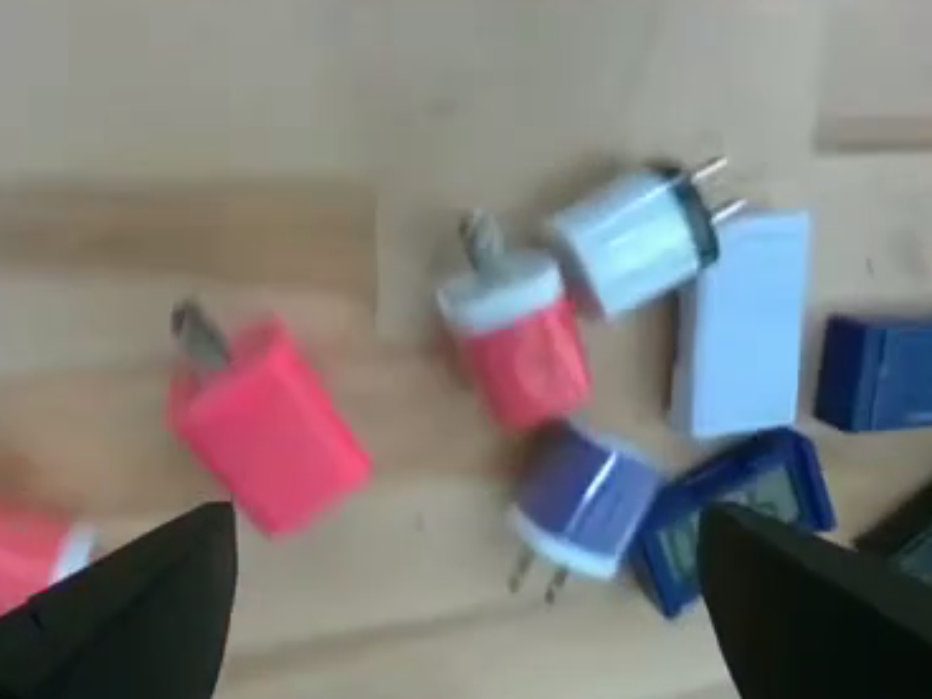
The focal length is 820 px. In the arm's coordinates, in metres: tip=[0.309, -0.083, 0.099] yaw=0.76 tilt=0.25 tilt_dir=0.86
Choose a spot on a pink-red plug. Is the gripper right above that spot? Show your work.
Pink-red plug: at (269, 421)
Spot straight below the gripper: (334, 327)
Gap right in the image ≈ -0.020 m
Gap up in the image ≈ -0.012 m
Image right, in the arm's axes = (cos(yaw), sin(yaw)) = (cos(0.76), sin(0.76)) = (0.725, 0.689)
Image up, in the arm's axes = (-sin(yaw), cos(yaw)) = (-0.689, 0.725)
Move = gap right × image right + gap up × image up = -0.020 × (0.725, 0.689) + (-0.012) × (-0.689, 0.725) = (-0.006, -0.022) m
Target = tip + move = (0.309, -0.083) + (-0.006, -0.022) = (0.303, -0.105) m
Length of the move = √((-0.006)² + (-0.022)²) = 0.023 m
Lined up (within 0.02 m)? 0.023 ≥ 0.02, so no
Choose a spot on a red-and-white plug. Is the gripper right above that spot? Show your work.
Red-and-white plug: at (517, 353)
Spot straight below the gripper: (334, 327)
Gap right in the image ≈ 0.040 m
Gap up in the image ≈ -0.002 m
Image right, in the arm's axes = (cos(yaw), sin(yaw)) = (cos(0.76), sin(0.76)) = (0.725, 0.689)
Image up, in the arm's axes = (-sin(yaw), cos(yaw)) = (-0.689, 0.725)
Move = gap right × image right + gap up × image up = 0.040 × (0.725, 0.689) + (-0.002) × (-0.689, 0.725) = (0.030, 0.026) m
Target = tip + move = (0.309, -0.083) + (0.030, 0.026) = (0.339, -0.057) m
Length of the move = √(0.030² + 0.026²) = 0.040 m
Lined up (within 0.02 m)? 0.040 ≥ 0.02, so no
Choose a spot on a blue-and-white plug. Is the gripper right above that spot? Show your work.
Blue-and-white plug: at (583, 495)
Spot straight below the gripper: (334, 327)
Gap right in the image ≈ 0.060 m
Gap up in the image ≈ -0.042 m
Image right, in the arm's axes = (cos(yaw), sin(yaw)) = (cos(0.76), sin(0.76)) = (0.725, 0.689)
Image up, in the arm's axes = (-sin(yaw), cos(yaw)) = (-0.689, 0.725)
Move = gap right × image right + gap up × image up = 0.060 × (0.725, 0.689) + (-0.042) × (-0.689, 0.725) = (0.072, 0.011) m
Target = tip + move = (0.309, -0.083) + (0.072, 0.011) = (0.381, -0.072) m
Length of the move = √(0.072² + 0.011²) = 0.073 m
Lined up (within 0.02 m)? 0.073 ≥ 0.02, so no
